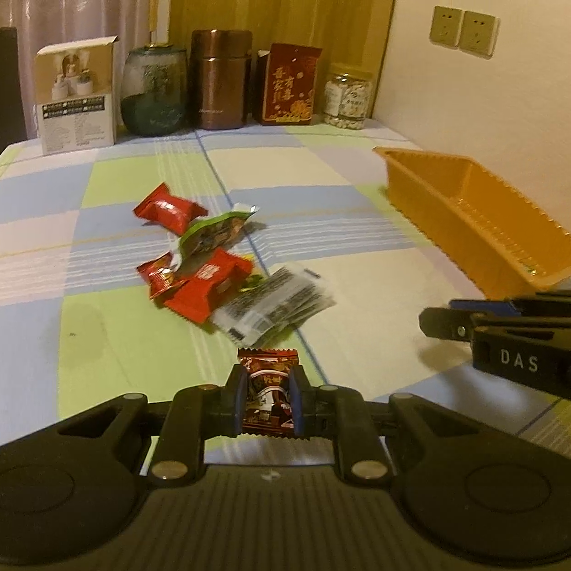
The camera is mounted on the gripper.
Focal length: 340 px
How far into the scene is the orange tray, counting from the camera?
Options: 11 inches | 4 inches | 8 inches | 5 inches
11 inches
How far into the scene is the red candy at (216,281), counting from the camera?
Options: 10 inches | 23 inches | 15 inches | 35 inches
10 inches
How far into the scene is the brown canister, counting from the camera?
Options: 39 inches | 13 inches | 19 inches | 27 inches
19 inches
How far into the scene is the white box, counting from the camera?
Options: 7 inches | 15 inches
15 inches
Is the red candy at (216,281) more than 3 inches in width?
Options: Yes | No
No
